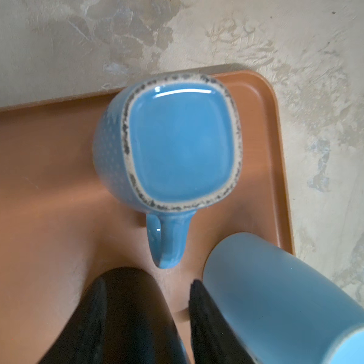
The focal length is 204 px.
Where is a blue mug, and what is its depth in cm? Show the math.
Pixel: (177, 142)
Edge pixels: (132, 84), (209, 205)
Size in the image = √((209 − 132)² + (205 − 84)²) = 143 px
Actual size ≈ 5.4 cm
Distance = focal length × actual size / size in the image = 204 × 5.4 / 143 = 7.7 cm
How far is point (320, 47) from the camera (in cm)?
21.8
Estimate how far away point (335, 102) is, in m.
0.23
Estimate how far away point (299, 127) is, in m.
0.22
